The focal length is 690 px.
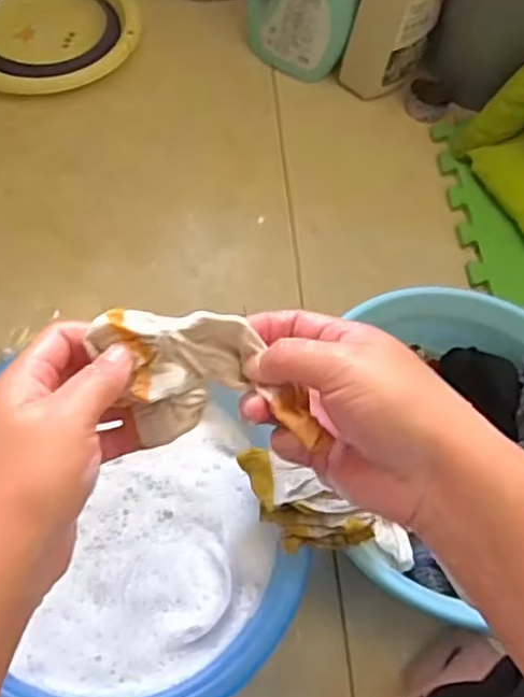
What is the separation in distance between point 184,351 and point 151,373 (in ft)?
0.063

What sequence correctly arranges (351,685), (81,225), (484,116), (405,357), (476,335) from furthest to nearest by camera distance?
(484,116) > (81,225) > (476,335) > (351,685) > (405,357)

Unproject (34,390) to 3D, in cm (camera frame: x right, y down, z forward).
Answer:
(-9.7, 1.8, 28.3)

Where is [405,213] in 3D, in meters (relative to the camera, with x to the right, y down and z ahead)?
(0.203, -0.197, 1.016)

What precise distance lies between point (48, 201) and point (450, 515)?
77.3cm

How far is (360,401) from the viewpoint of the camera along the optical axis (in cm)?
28.0

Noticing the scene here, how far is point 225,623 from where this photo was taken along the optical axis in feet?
2.124

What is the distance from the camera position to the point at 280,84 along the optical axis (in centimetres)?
109.3

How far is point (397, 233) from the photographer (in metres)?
1.000

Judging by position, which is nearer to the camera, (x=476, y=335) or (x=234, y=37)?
(x=476, y=335)

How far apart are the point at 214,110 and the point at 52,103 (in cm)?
25.1

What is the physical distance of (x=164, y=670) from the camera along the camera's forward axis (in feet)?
2.016

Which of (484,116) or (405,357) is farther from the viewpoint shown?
(484,116)

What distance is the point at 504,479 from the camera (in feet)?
0.892

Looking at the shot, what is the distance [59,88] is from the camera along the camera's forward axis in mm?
1027

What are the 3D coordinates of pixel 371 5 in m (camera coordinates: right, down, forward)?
(0.155, -0.495, 0.998)

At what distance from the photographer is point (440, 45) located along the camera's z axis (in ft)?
3.611

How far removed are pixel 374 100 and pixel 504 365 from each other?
51.1 cm

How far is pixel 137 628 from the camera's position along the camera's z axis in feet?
2.054

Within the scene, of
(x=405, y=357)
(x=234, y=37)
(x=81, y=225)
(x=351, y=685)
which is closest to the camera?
(x=405, y=357)

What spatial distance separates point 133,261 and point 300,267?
0.227 metres

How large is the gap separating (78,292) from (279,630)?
1.574 feet
